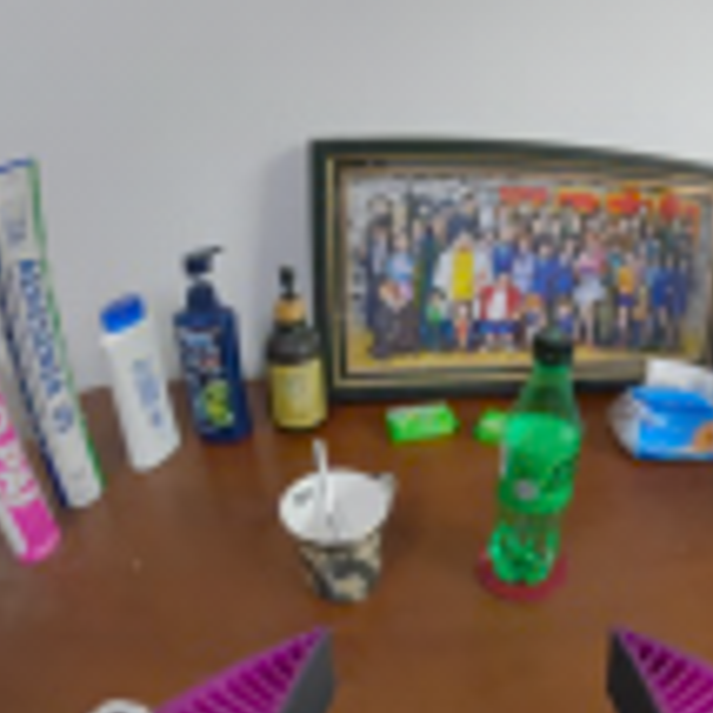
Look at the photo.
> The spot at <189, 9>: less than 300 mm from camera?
no
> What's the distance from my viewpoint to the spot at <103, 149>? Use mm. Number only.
732
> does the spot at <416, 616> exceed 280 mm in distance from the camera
yes
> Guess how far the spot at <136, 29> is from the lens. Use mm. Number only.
660
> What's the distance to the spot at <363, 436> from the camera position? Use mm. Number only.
741
